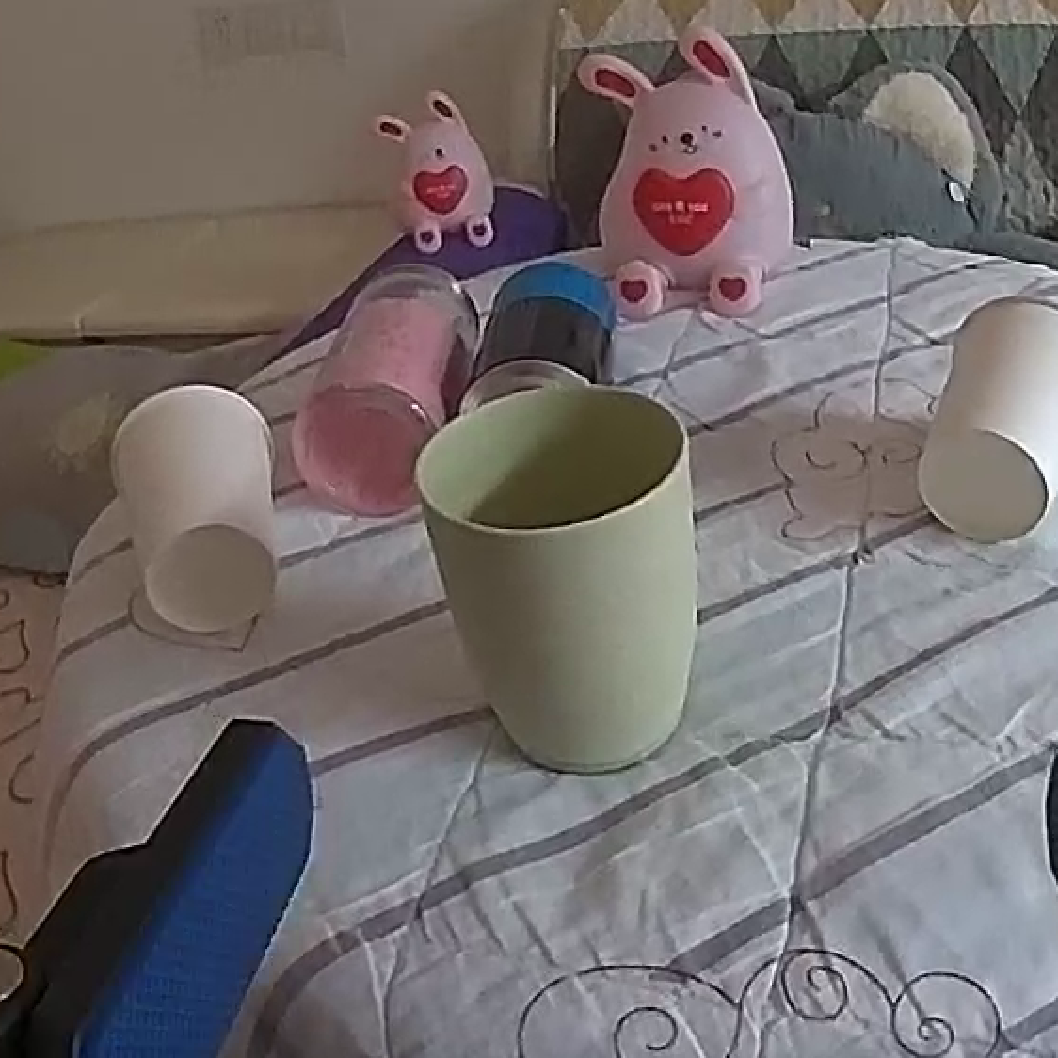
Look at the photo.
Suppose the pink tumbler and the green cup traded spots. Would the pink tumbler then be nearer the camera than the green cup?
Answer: Yes.
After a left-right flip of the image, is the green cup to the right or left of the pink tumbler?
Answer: Left.
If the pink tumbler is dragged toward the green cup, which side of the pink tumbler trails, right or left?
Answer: Left.
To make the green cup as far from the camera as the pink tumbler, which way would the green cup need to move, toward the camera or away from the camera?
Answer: Away from the camera.
